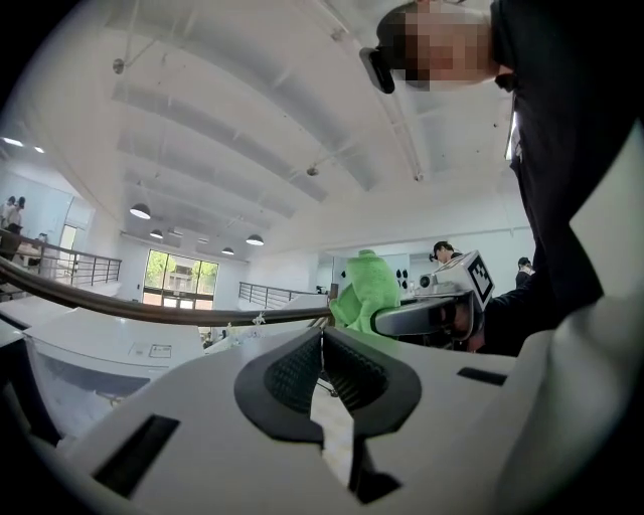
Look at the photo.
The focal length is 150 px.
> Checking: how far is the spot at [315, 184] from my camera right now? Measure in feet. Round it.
11ft
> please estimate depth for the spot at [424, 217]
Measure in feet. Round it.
8ft
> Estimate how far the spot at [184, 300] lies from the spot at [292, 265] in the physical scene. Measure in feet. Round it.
15ft
